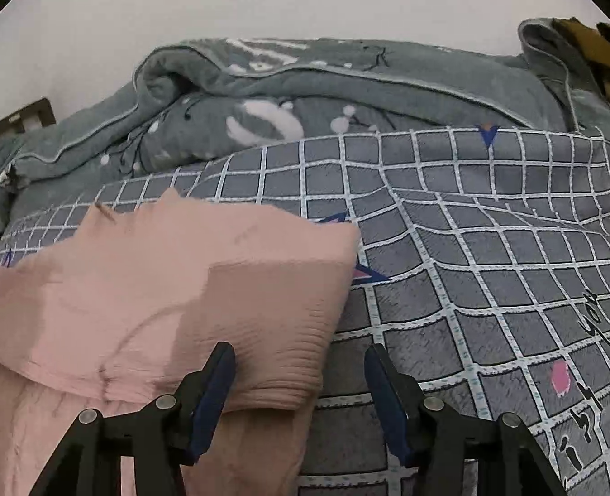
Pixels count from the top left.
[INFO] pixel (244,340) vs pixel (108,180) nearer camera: Pixel (244,340).
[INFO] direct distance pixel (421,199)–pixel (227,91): 28 centimeters.
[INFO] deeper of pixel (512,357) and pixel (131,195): Pixel (131,195).
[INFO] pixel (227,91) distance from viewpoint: 33 centimeters.
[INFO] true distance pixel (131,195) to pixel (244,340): 30 centimeters.
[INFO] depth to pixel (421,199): 23 centimeters.
